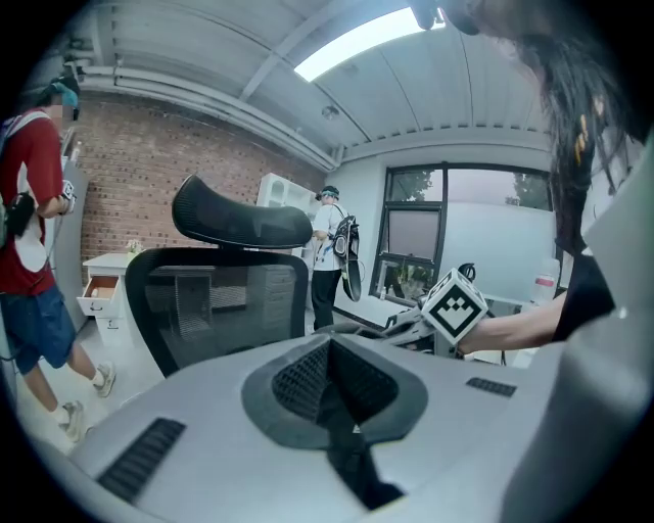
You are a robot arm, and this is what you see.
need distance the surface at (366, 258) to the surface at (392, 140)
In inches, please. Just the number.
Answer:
71.5
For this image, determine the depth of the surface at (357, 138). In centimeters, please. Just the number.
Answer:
202.2
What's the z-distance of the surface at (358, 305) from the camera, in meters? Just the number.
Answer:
2.346
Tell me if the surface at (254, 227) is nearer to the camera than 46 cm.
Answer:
yes
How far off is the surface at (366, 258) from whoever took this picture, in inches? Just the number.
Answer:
88.4
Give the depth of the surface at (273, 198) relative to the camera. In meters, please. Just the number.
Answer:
1.798
